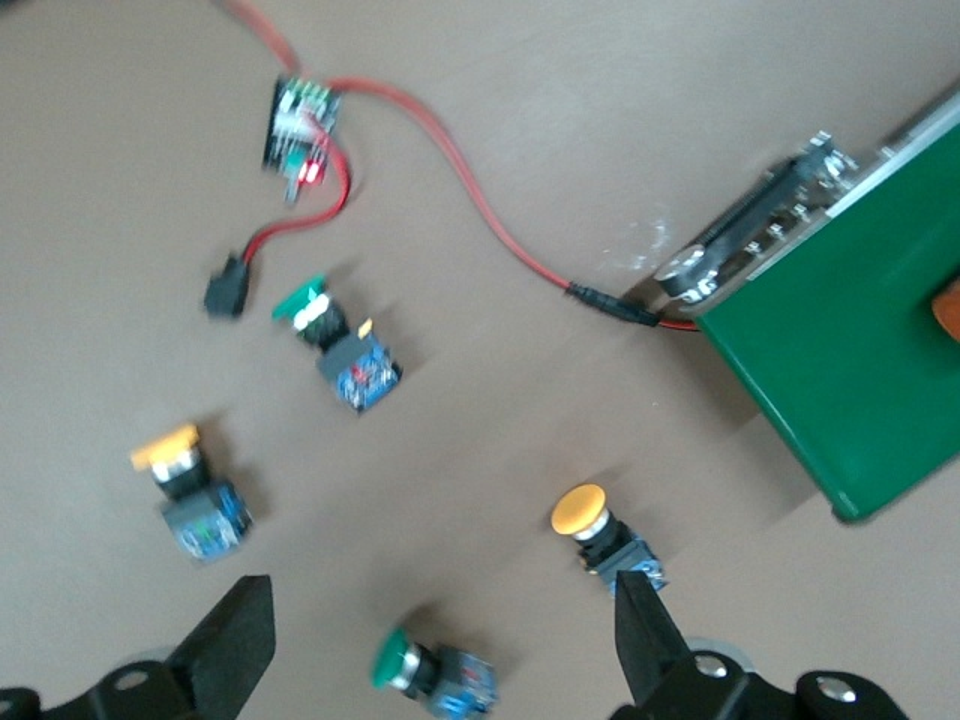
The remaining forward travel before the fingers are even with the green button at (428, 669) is 19.7 cm.
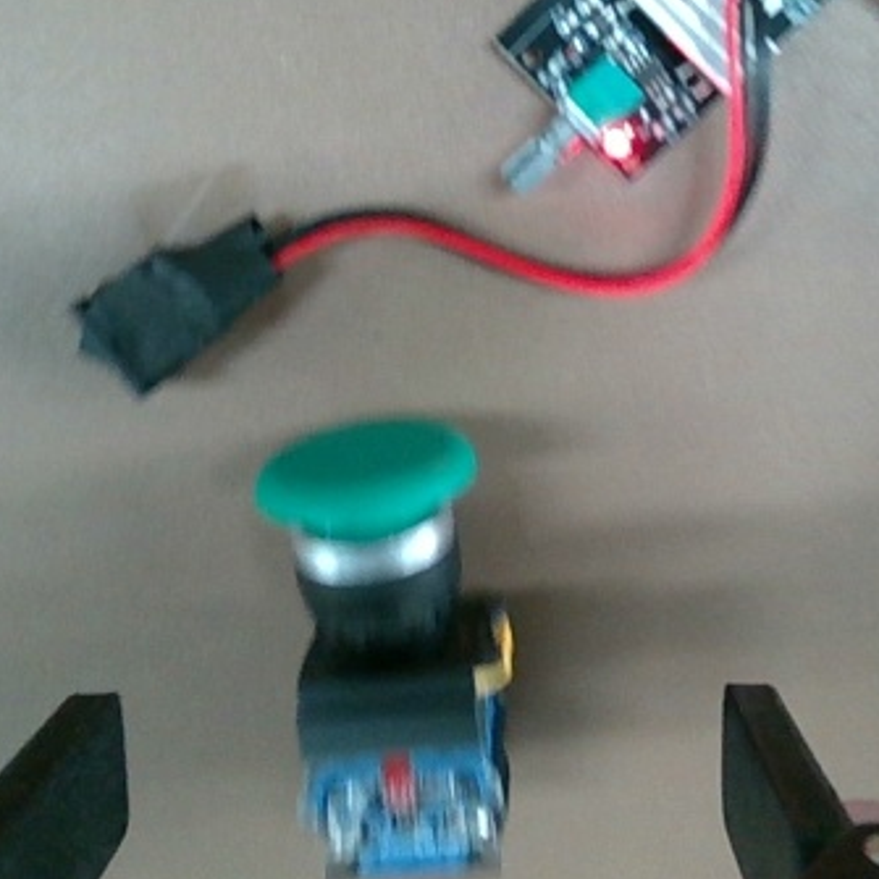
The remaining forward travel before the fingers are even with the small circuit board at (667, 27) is 1.8 cm.
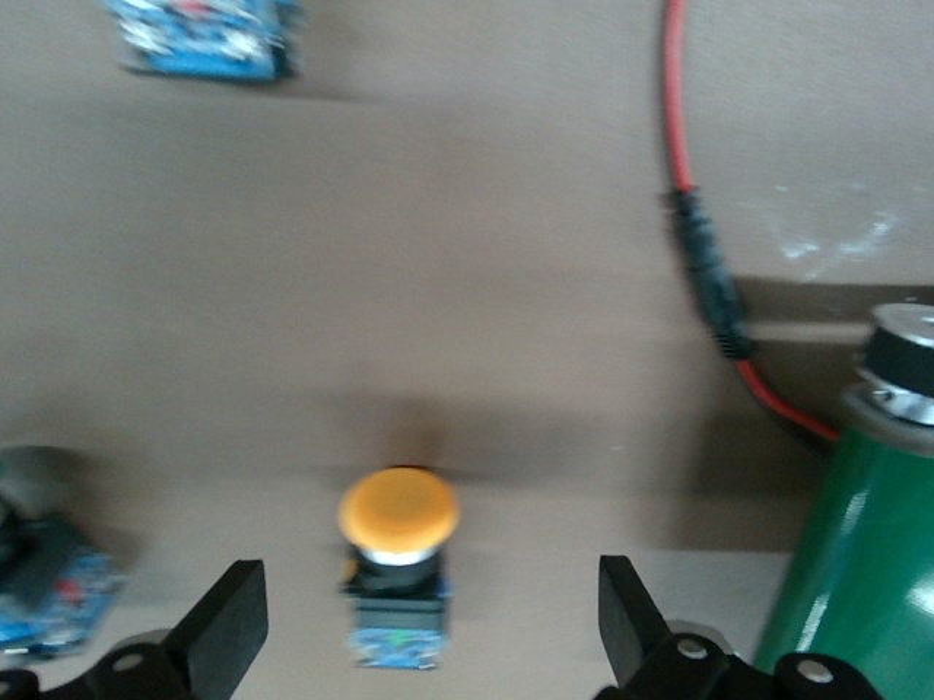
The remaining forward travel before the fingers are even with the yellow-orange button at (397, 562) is 3.0 cm.
